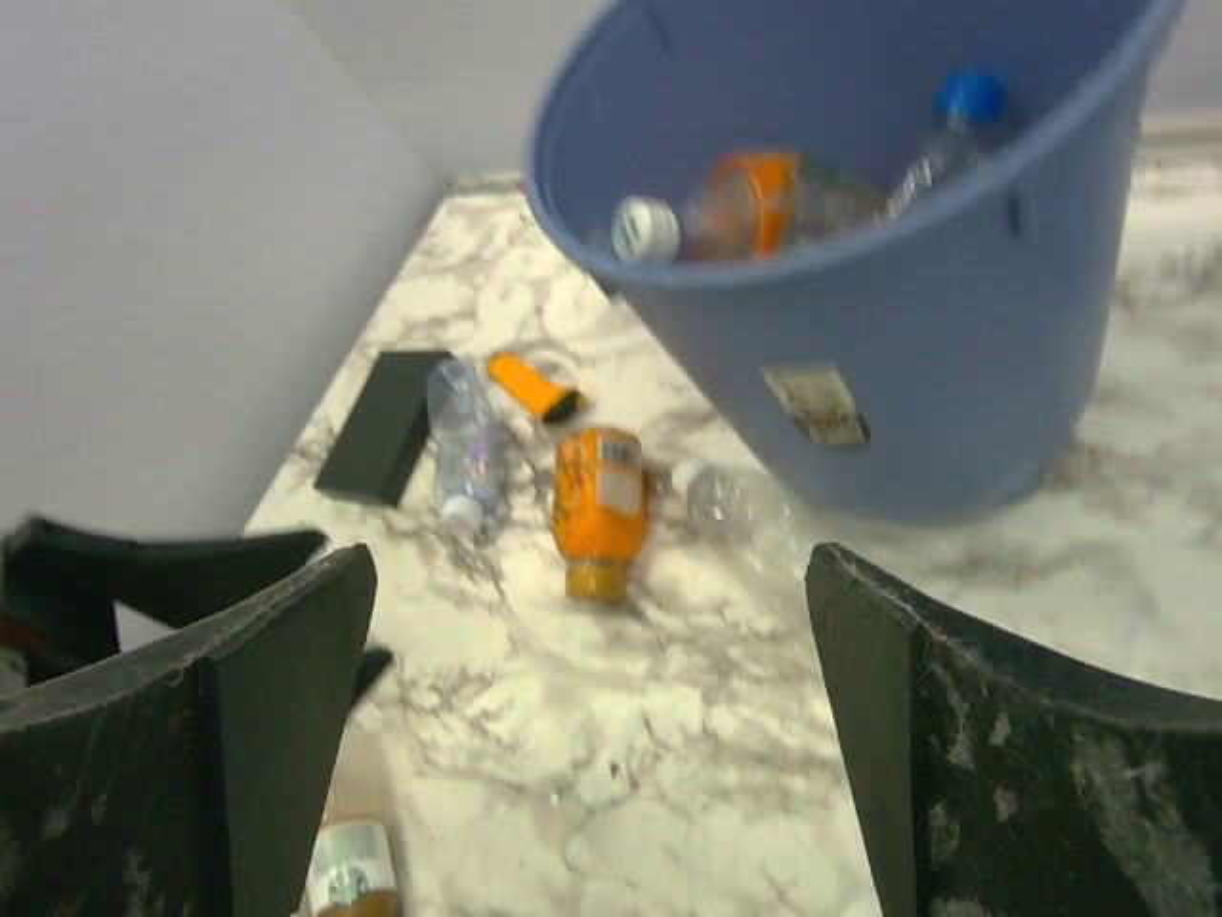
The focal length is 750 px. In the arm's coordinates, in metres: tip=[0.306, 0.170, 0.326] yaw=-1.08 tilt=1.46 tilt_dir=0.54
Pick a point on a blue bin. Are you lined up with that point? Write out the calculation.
Blue bin: at (957, 316)
Spot straight below the gripper: (896, 799)
Gap right in the image ≈ 0.087 m
Gap up in the image ≈ 0.116 m
Image right, in the arm's axes = (cos(yaw), sin(yaw)) = (cos(-1.08), sin(-1.08)) = (0.471, -0.882)
Image up, in the arm's axes = (-sin(yaw), cos(yaw)) = (0.882, 0.471)
Move = gap right × image right + gap up × image up = 0.087 × (0.471, -0.882) + 0.116 × (0.882, 0.471) = (0.143, -0.022) m
New position = tip + move = (0.306, 0.170) + (0.143, -0.022) = (0.449, 0.148) m
Distance to move = √(0.143² + (-0.022)²) = 0.145 m
Lined up (within 0.02 m)? 0.145 ≥ 0.02, so no
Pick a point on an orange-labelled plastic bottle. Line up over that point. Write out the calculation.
Orange-labelled plastic bottle: at (600, 514)
Spot straight below the gripper: (896, 799)
Gap right in the image ≈ -0.144 m
Gap up in the image ≈ 0.181 m
Image right, in the arm's axes = (cos(yaw), sin(yaw)) = (cos(-1.08), sin(-1.08)) = (0.471, -0.882)
Image up, in the arm's axes = (-sin(yaw), cos(yaw)) = (0.882, 0.471)
Move = gap right × image right + gap up × image up = -0.144 × (0.471, -0.882) + 0.181 × (0.882, 0.471) = (0.092, 0.212) m
New position = tip + move = (0.306, 0.170) + (0.092, 0.212) = (0.398, 0.382) m
Distance to move = √(0.092² + 0.212²) = 0.231 m
Lined up before the move (within 0.02 m)? 0.231 ≥ 0.02, so no
